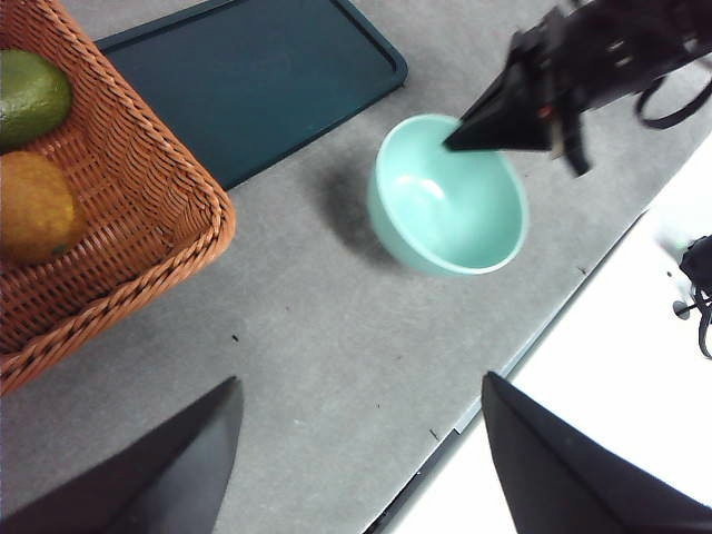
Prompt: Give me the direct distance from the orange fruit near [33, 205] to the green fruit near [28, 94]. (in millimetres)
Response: about 80 millimetres

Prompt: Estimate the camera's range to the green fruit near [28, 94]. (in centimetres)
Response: about 31.9 centimetres

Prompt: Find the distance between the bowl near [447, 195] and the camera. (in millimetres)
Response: about 430 millimetres

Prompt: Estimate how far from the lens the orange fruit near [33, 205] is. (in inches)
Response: about 11.6 inches

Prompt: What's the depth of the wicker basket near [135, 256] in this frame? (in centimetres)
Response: about 34.9 centimetres

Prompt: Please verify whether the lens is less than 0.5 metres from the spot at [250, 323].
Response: yes

